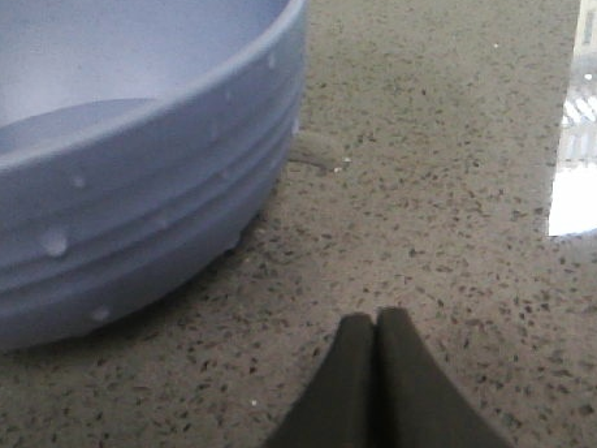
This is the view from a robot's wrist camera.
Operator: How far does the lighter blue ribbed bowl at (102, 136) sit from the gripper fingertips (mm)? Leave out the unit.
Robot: 63
